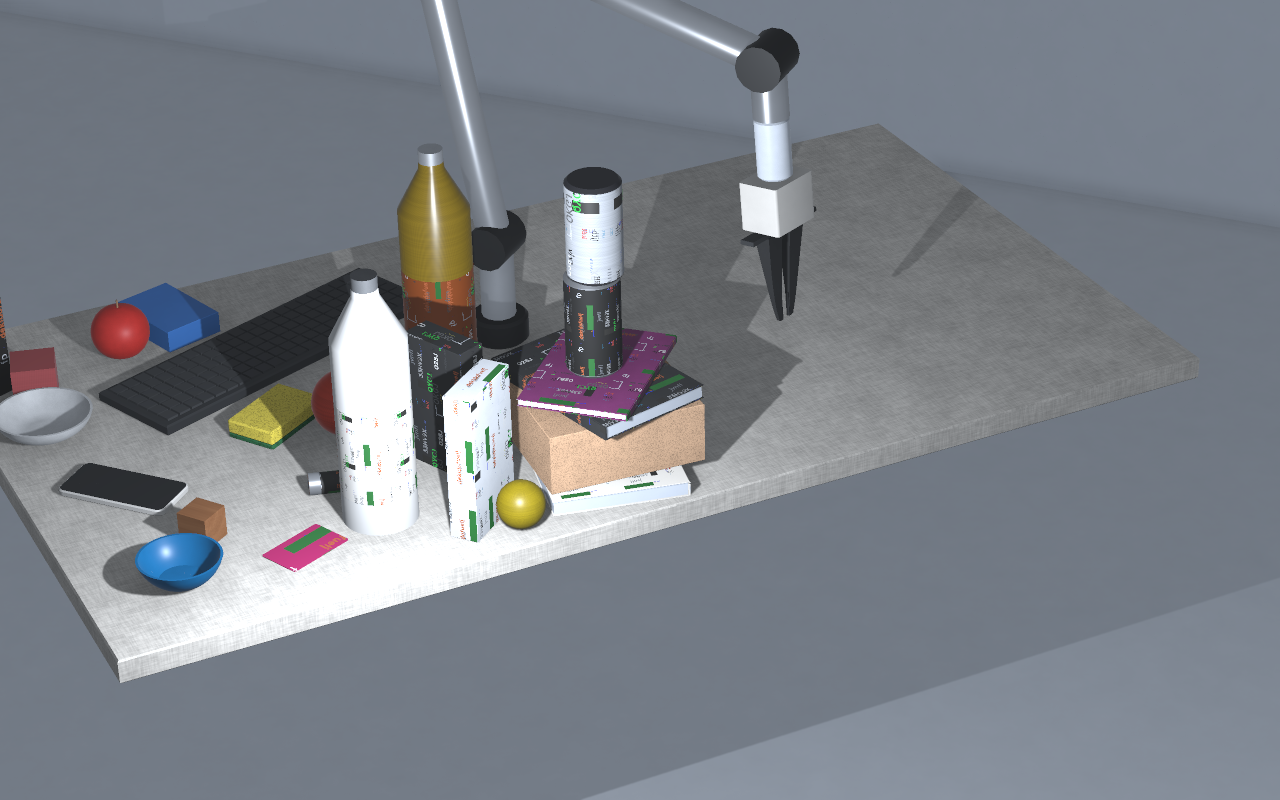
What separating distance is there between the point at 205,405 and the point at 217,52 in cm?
345.3

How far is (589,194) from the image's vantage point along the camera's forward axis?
3.40m

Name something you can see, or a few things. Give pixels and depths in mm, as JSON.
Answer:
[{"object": "bottle", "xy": [436, 248], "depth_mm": 3648}, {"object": "battery", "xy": [323, 482], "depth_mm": 3535}]

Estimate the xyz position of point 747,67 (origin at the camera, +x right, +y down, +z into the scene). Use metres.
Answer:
(0.124, -0.383, 3.519)

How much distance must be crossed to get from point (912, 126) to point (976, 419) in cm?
279.9

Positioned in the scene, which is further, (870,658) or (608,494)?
(870,658)

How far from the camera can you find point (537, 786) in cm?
460.9

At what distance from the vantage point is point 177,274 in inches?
239.41

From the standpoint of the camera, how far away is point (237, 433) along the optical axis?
3658mm

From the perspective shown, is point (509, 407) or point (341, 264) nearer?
point (509, 407)

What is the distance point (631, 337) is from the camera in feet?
11.85

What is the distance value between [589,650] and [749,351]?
3.959 feet

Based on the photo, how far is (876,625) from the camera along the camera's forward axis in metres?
4.96

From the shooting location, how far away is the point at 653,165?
646.9cm

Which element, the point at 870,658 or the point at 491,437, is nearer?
the point at 491,437

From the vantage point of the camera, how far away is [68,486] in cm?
356.2

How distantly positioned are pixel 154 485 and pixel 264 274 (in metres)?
0.55

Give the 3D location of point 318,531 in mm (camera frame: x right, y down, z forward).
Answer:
(-366, 150, 3480)
